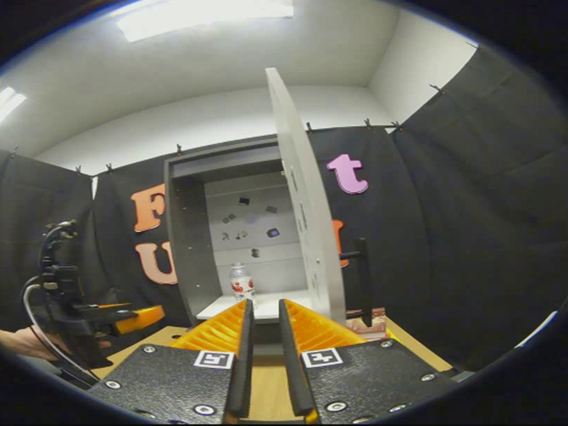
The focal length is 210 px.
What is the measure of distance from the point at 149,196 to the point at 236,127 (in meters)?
0.738

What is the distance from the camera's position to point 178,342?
0.239 ft

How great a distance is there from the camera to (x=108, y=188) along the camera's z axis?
32.96 inches

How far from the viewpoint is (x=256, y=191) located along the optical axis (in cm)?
90.8

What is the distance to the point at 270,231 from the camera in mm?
888

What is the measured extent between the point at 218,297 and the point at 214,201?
18.35 inches

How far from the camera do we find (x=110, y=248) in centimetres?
79.5

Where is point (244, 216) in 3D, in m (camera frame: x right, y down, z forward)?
(-0.165, 0.016, 0.889)

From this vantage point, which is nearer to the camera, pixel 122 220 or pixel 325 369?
pixel 325 369

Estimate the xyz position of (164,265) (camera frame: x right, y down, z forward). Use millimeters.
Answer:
(-564, 276, 854)

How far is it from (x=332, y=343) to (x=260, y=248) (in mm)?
808

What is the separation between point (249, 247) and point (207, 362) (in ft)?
2.728

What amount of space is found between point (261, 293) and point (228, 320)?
798 millimetres

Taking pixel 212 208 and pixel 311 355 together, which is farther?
pixel 212 208

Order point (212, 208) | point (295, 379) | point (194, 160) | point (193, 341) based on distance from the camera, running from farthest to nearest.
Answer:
1. point (212, 208)
2. point (194, 160)
3. point (193, 341)
4. point (295, 379)

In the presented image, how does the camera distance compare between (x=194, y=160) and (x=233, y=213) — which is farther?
(x=233, y=213)

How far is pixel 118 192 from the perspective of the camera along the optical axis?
84.8 cm

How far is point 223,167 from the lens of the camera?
2.142 feet

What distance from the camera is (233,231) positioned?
2.871 ft

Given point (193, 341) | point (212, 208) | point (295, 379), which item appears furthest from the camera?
point (212, 208)

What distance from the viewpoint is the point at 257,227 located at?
0.886 meters

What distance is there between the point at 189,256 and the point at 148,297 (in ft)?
1.664

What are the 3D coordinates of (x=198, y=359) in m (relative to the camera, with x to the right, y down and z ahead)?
(-0.031, 0.063, 0.056)
